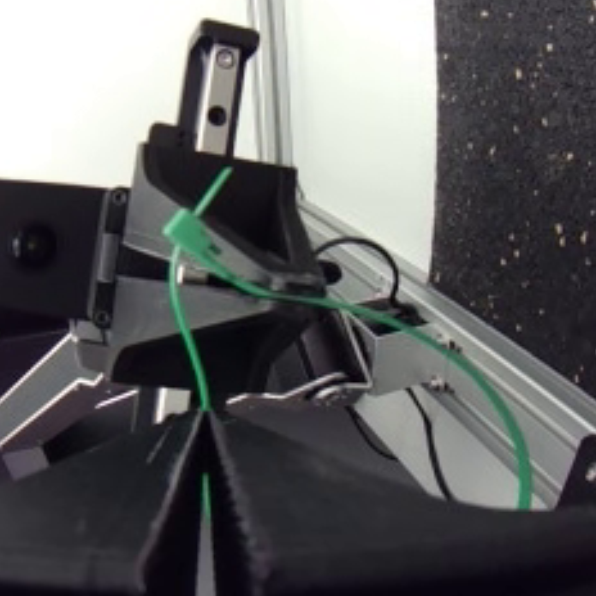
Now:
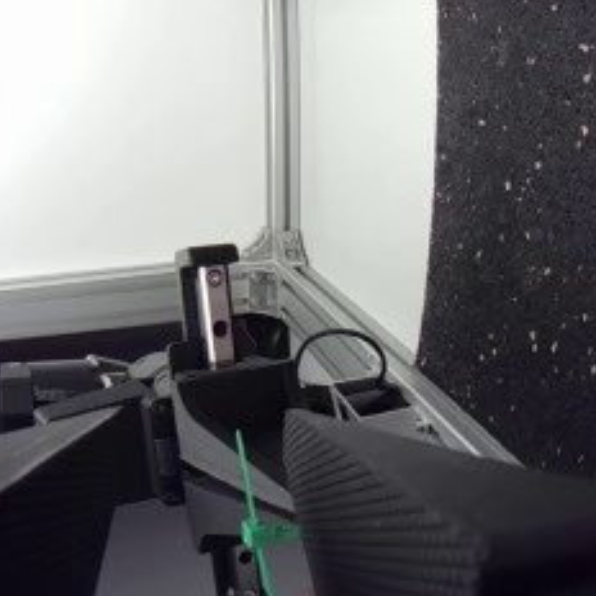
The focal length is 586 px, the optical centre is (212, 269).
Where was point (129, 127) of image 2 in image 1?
[110, 65]
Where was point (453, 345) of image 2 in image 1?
[470, 254]
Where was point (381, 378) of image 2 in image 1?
[393, 298]
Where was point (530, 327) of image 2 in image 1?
[555, 220]
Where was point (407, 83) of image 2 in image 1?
out of view
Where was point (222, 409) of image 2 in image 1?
moved
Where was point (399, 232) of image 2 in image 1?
[401, 146]
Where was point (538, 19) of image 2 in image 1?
out of view
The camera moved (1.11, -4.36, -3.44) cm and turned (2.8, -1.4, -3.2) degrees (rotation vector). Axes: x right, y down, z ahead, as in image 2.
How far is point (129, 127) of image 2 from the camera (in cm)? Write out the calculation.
Match in image 1: (110, 65)
Lens distortion: too large to triangulate
Depth by eye: about 78.4 cm
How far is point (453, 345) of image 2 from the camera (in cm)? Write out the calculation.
Match in image 1: (470, 254)
Lens distortion: too large to triangulate
Depth by eye: about 46.3 cm
